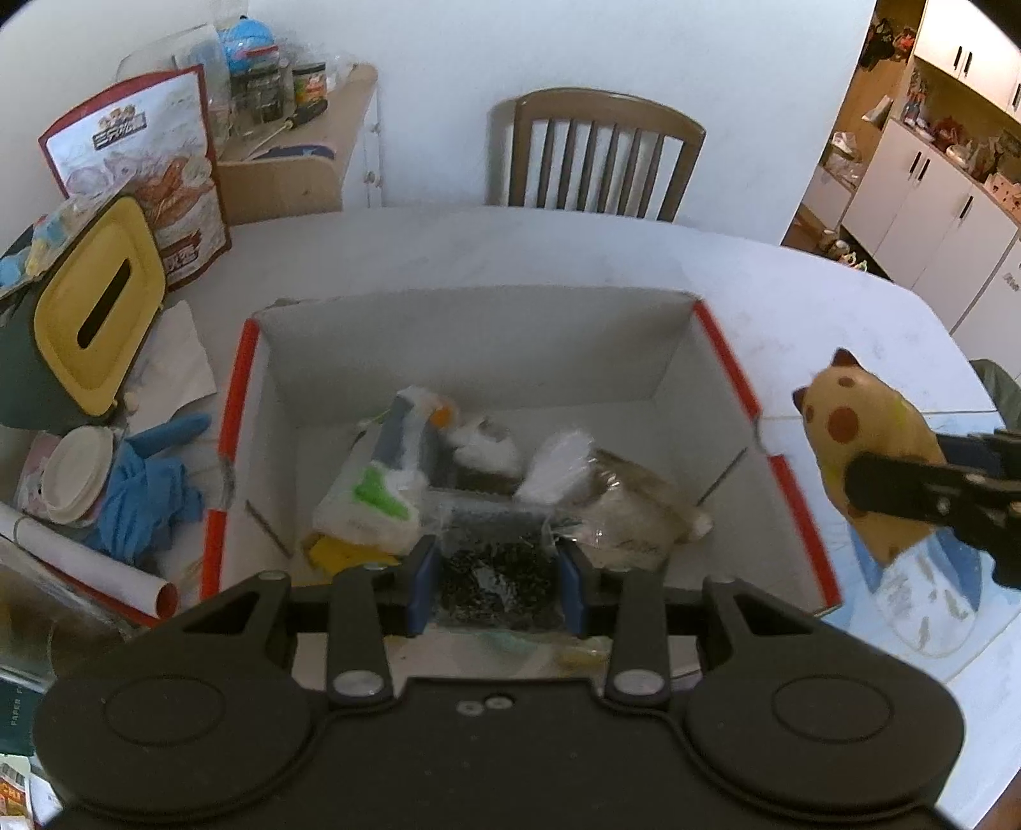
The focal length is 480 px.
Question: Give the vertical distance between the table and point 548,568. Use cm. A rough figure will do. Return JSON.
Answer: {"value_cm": 14}

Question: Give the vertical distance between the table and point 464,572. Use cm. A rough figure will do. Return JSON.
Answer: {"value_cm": 14}

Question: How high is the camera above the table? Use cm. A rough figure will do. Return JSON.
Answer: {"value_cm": 27}

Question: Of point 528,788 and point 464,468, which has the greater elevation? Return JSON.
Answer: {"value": "point 528,788"}

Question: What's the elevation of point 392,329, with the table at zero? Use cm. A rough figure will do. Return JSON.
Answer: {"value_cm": 8}

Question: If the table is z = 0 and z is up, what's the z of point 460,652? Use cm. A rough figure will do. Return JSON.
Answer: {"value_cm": 0}

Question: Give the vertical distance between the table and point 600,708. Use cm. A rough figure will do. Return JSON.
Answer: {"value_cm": 21}

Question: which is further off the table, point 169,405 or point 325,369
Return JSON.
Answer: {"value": "point 325,369"}

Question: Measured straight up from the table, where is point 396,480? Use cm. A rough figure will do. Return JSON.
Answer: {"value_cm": 6}

